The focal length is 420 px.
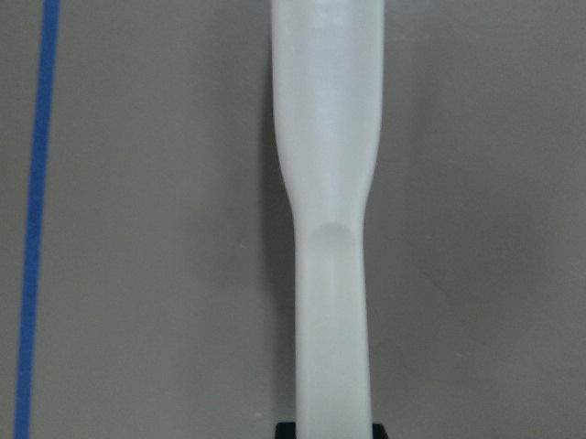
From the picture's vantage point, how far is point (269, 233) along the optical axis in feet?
0.826

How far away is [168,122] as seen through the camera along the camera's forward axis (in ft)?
0.827

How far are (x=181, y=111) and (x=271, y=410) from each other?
0.616ft

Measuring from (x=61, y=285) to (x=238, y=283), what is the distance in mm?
109

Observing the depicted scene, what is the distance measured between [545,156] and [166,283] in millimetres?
234

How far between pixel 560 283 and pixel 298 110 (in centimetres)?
20.1

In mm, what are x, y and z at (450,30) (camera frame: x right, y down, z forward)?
(90, -107, 242)

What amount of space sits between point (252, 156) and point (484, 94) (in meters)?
0.139

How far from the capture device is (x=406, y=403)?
0.825 feet

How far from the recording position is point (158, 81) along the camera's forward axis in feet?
0.825

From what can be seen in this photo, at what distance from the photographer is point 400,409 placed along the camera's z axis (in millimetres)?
252

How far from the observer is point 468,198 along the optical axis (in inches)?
9.65

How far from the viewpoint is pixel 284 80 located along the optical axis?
0.138m

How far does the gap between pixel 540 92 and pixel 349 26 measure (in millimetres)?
159

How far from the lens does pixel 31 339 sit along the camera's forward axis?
261 mm

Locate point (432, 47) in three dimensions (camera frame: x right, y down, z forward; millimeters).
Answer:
(79, -98, 243)

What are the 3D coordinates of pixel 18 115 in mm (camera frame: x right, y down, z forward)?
(-167, -62, 256)

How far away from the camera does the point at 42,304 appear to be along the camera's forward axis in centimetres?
26.0
